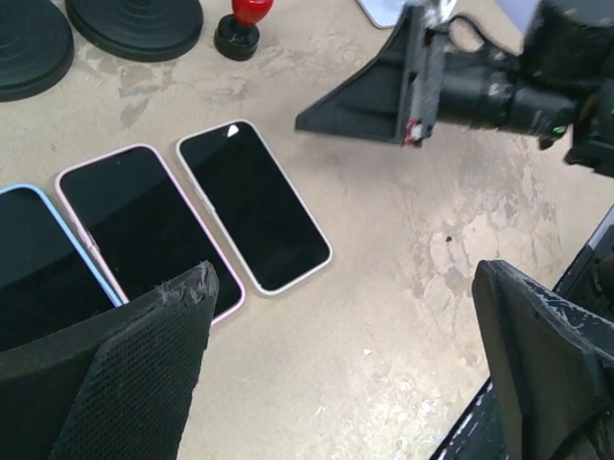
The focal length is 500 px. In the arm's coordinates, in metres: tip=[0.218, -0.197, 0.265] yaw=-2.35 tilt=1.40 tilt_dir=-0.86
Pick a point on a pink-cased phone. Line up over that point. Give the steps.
Pink-cased phone: pixel (63, 200)
Spot straight below the gripper: (207, 394)
Gap right in the image ≈ -0.120 m
Gap up in the image ≈ 0.115 m
Image right, in the arm's axes = (cos(yaw), sin(yaw)) = (cos(-2.35), sin(-2.35)) = (-0.703, -0.711)
Image up, in the arm's axes = (-sin(yaw), cos(yaw)) = (0.711, -0.703)
Move = gap right × image right + gap up × image up = -0.120 × (-0.703, -0.711) + 0.115 × (0.711, -0.703) = (0.166, 0.004) m
New position = tip + move = (0.218, -0.197) + (0.166, 0.004) = (0.384, -0.193) m
Distance to move = √(0.166² + 0.004²) = 0.166 m
Already lined up (within 0.02 m)? 0.166 ≥ 0.02, so no
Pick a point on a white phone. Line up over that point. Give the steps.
White phone: pixel (253, 201)
Spot straight below the gripper: (207, 394)
Gap right in the image ≈ 0.009 m
Gap up in the image ≈ 0.150 m
Image right, in the arm's axes = (cos(yaw), sin(yaw)) = (cos(-2.35), sin(-2.35)) = (-0.703, -0.711)
Image up, in the arm's axes = (-sin(yaw), cos(yaw)) = (0.711, -0.703)
Move = gap right × image right + gap up × image up = 0.009 × (-0.703, -0.711) + 0.150 × (0.711, -0.703) = (0.100, -0.112) m
New position = tip + move = (0.218, -0.197) + (0.100, -0.112) = (0.318, -0.309) m
Distance to move = √(0.100² + (-0.112)²) = 0.150 m
Already lined up (within 0.02 m)? 0.150 ≥ 0.02, so no
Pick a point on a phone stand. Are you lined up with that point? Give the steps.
Phone stand: pixel (135, 12)
Spot straight below the gripper: (207, 394)
Gap right in the image ≈ -0.119 m
Gap up in the image ≈ 0.296 m
Image right, in the arm's axes = (cos(yaw), sin(yaw)) = (cos(-2.35), sin(-2.35)) = (-0.703, -0.711)
Image up, in the arm's axes = (-sin(yaw), cos(yaw)) = (0.711, -0.703)
Move = gap right × image right + gap up × image up = -0.119 × (-0.703, -0.711) + 0.296 × (0.711, -0.703) = (0.294, -0.123) m
New position = tip + move = (0.218, -0.197) + (0.294, -0.123) = (0.512, -0.320) m
Distance to move = √(0.294² + (-0.123)²) = 0.319 m
Lined up (within 0.02 m)? 0.319 ≥ 0.02, so no
